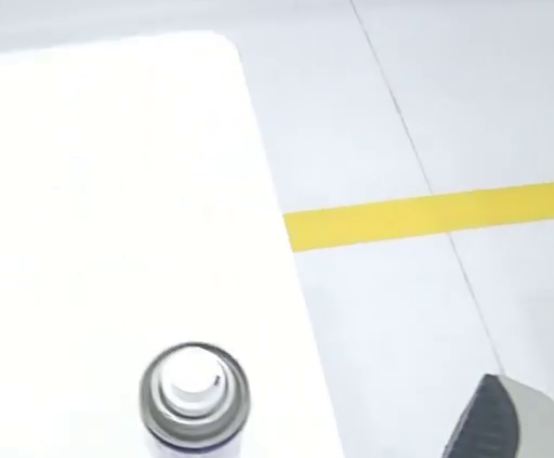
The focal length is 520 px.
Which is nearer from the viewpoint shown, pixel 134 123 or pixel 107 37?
pixel 134 123

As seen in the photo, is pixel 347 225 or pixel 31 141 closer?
pixel 31 141

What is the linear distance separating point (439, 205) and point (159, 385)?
1.08 meters

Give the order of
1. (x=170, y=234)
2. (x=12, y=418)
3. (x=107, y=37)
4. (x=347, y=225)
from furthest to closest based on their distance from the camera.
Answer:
(x=107, y=37) > (x=347, y=225) > (x=170, y=234) > (x=12, y=418)

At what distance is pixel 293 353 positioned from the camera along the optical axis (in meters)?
0.30

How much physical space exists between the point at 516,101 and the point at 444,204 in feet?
1.31

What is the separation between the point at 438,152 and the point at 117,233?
3.506ft

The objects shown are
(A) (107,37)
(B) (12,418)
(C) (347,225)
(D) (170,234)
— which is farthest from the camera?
(A) (107,37)

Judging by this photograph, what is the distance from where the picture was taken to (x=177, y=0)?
1.54m

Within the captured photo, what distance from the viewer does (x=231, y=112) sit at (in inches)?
16.12

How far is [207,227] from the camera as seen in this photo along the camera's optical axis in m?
0.35

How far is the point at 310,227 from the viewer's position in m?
1.12

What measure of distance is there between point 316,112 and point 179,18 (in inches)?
18.78

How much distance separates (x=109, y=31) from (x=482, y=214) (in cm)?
103.6

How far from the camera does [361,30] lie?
151.4 centimetres

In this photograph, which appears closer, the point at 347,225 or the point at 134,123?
the point at 134,123

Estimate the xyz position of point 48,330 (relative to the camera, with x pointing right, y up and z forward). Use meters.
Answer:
(-0.138, -0.062, 0.300)

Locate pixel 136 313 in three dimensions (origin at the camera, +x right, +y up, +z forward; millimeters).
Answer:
(-85, -54, 311)

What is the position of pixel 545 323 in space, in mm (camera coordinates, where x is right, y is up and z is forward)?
(532, -193, 1046)

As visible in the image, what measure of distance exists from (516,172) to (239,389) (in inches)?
48.11

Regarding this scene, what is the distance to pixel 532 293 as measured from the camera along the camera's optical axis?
3.554 ft

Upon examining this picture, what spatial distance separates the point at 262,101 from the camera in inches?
52.84

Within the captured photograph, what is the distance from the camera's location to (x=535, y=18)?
5.234ft
